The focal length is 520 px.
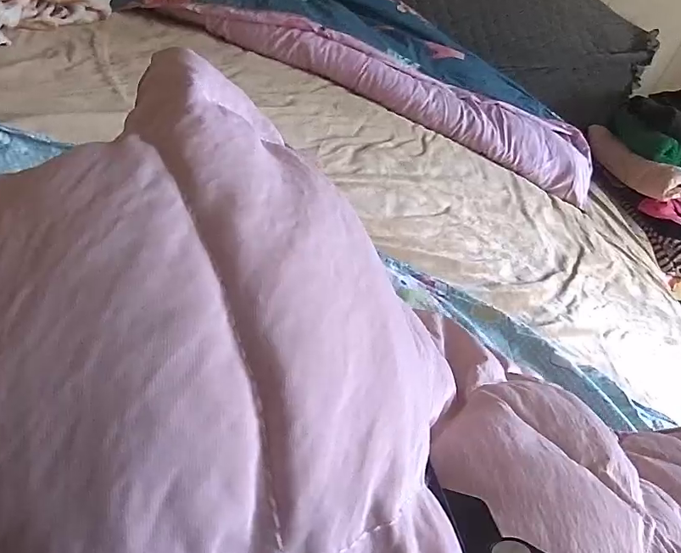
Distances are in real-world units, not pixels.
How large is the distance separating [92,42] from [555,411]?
89.1 centimetres

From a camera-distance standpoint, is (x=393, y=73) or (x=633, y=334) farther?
(x=393, y=73)

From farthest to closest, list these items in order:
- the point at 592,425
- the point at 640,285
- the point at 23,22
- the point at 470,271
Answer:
the point at 640,285, the point at 23,22, the point at 470,271, the point at 592,425

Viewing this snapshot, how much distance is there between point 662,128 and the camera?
4.886ft

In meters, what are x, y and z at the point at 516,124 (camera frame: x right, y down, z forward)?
(0.409, -0.359, 1.135)

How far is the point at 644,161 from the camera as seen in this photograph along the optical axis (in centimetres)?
151.0

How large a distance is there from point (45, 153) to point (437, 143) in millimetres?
781

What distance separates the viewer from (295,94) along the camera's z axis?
35.22 inches

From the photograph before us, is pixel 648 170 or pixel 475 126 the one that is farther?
pixel 648 170

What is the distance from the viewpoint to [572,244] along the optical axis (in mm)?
928

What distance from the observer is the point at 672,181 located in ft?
4.54

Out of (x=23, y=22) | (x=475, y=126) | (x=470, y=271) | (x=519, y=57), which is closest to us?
(x=470, y=271)

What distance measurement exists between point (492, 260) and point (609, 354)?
20.8 cm

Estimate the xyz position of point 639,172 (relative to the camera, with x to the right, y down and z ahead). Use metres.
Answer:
(0.993, -0.366, 1.515)

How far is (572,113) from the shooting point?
178.2cm

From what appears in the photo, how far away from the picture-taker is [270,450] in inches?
2.54

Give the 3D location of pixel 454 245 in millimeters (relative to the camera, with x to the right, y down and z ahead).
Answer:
(145, -41, 660)

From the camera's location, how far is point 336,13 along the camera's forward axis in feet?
3.46

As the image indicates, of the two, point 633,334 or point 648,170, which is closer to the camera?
point 633,334

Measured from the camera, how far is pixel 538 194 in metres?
1.07

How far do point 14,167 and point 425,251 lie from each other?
447 mm

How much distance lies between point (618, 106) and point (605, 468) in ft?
6.63

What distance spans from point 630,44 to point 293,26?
146.1 cm
